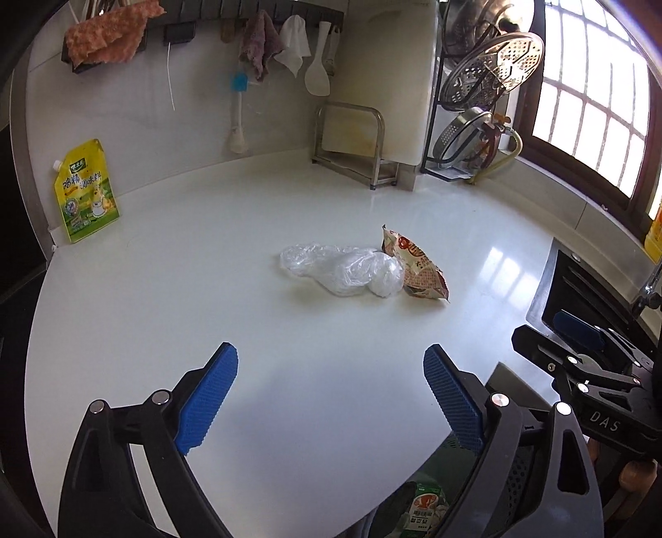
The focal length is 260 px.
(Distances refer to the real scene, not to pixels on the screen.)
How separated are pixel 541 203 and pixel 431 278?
592mm

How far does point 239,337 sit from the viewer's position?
21.2cm

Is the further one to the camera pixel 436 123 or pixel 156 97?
pixel 436 123

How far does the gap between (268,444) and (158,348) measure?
134 millimetres

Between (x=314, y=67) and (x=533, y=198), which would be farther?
(x=533, y=198)

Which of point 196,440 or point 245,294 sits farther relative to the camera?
point 245,294

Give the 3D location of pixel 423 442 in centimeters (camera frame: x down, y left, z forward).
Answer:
(12.4, -6.9, 15.2)

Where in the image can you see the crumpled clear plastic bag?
[342, 269]

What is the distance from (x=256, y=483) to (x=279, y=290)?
0.186 metres

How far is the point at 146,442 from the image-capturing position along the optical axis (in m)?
0.044

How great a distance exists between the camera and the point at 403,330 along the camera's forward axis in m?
0.234

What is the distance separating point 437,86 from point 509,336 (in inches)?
17.54

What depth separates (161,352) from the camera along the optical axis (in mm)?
186

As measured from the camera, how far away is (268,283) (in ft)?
0.876

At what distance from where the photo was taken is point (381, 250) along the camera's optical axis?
33.4 centimetres

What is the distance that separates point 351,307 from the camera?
0.252 metres

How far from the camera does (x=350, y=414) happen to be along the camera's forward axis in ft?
0.554

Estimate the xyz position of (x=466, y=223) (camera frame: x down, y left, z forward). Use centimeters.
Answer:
(-10.4, -26.2, 43.6)

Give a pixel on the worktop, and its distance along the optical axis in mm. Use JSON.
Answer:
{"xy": [289, 351], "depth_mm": 207}

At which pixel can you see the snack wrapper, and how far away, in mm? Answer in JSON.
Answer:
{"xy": [415, 265], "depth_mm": 274}
